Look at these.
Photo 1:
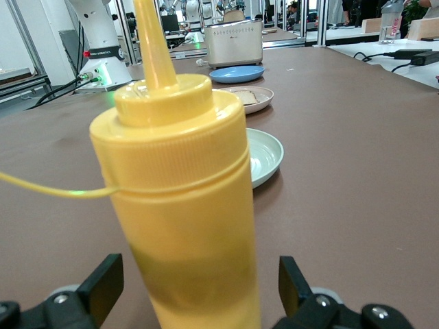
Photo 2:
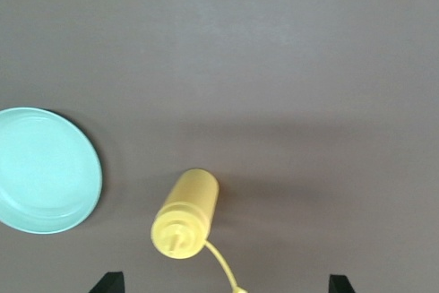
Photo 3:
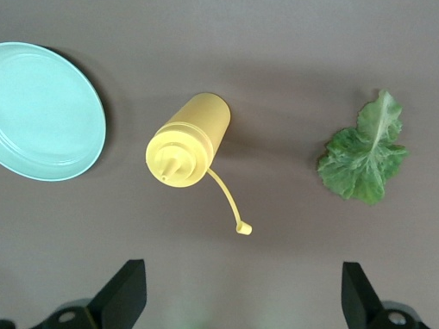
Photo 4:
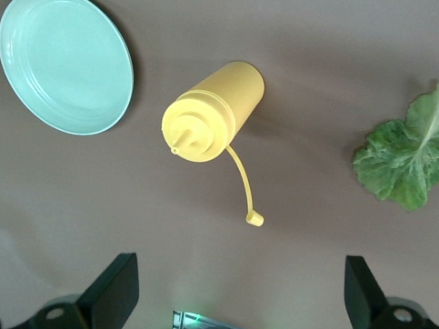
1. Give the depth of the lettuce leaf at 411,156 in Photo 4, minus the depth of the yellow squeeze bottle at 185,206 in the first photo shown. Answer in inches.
13.4 inches.
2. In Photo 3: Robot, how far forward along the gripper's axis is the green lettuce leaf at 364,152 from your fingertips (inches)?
Approx. 12.4 inches.
